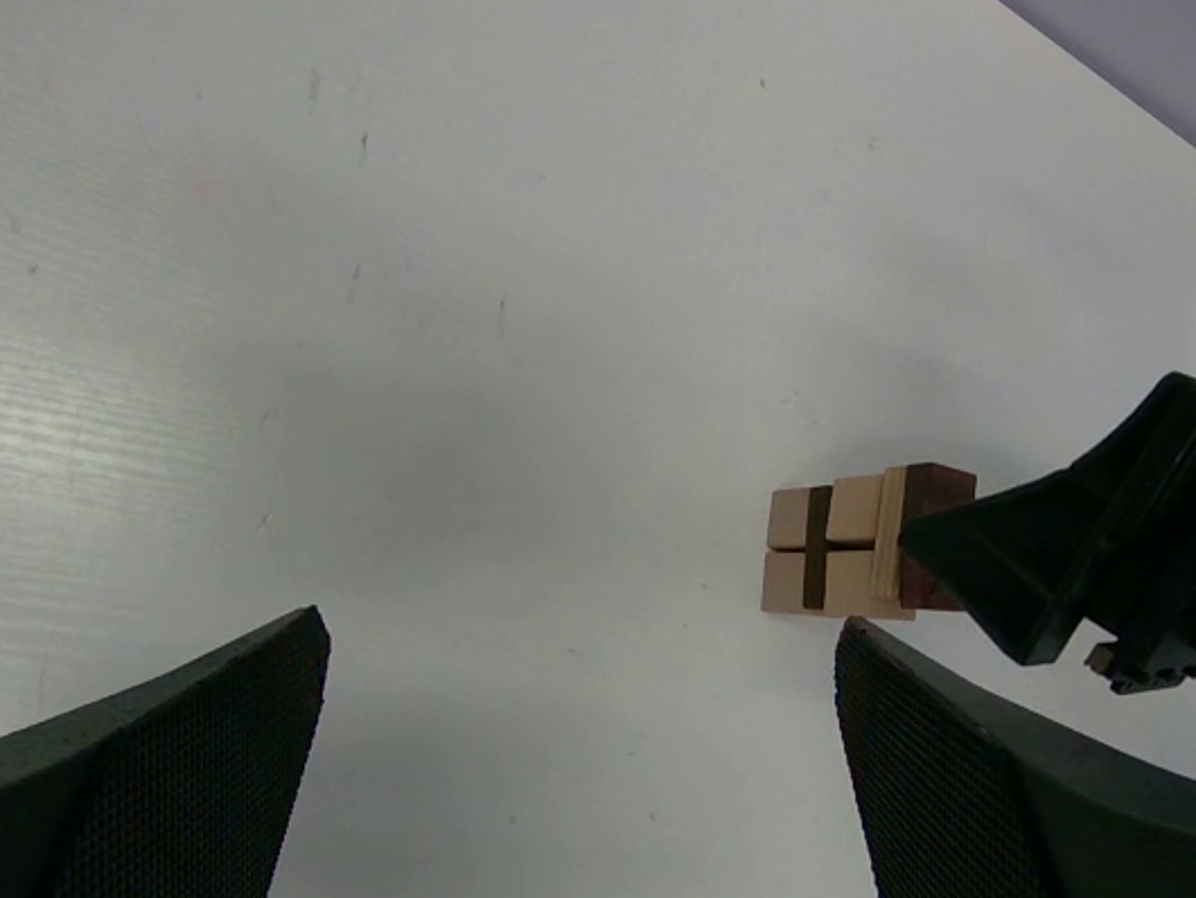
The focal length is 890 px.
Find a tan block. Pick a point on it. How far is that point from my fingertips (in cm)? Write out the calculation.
Where the fingertips would meet: pixel (575, 625), depth ~ 14.9 cm
Tan block: pixel (856, 492), depth ~ 40.6 cm
Forward = object depth - fingertip depth = 40.6 - 14.9 = 25.7 cm
Right of the fingertips ~ 11.9 cm
Down from the fingertips ~ -3.0 cm
Straight-line distance = sqrt(forward**2 + right**2 + down**2) = sqrt(25.7**2 + 11.9**2 + (-3.0)**2) = 28.5 cm
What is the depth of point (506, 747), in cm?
38.1
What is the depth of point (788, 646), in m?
0.461
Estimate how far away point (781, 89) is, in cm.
47.4
